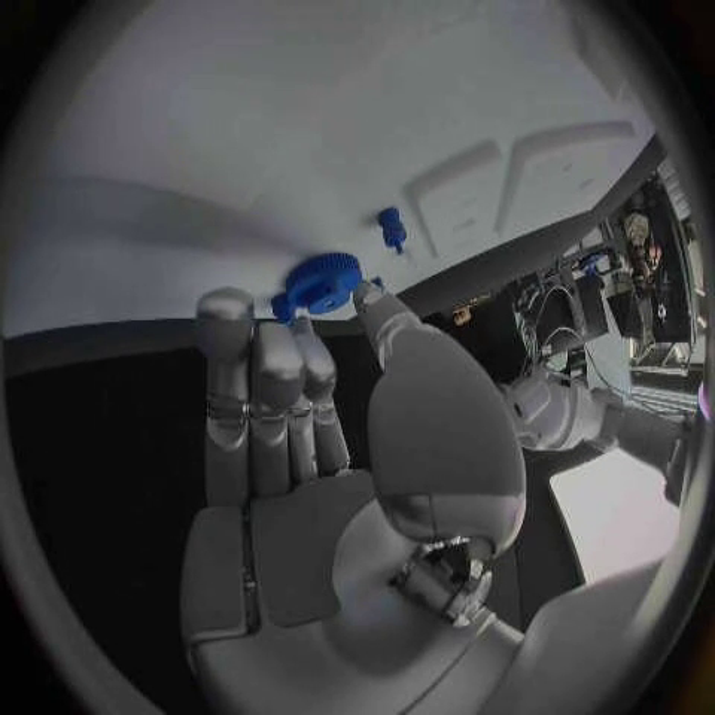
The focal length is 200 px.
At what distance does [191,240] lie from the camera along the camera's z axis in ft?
0.231

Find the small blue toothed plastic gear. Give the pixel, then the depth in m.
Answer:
(315,282), 0.132 m

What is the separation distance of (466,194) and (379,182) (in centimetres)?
5.5

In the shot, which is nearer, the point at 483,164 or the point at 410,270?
the point at 483,164

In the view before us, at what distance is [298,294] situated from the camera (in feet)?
0.461

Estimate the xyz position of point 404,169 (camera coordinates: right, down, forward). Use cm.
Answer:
(2.4, -6.9, 7.6)

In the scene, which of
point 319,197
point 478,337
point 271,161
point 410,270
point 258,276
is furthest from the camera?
point 478,337

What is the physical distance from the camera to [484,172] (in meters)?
0.074

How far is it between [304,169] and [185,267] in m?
0.076

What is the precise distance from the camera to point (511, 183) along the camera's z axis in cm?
8.6

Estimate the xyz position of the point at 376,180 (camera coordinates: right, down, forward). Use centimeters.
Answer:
(1.1, -6.6, 8.0)

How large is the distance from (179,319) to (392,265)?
196 mm

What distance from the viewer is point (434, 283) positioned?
12.21 inches

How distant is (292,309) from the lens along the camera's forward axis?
6.27 inches

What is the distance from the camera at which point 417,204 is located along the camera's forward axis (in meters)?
0.095

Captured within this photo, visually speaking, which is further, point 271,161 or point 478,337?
point 478,337

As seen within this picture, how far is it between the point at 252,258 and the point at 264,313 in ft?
0.268

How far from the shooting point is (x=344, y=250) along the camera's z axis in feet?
0.433
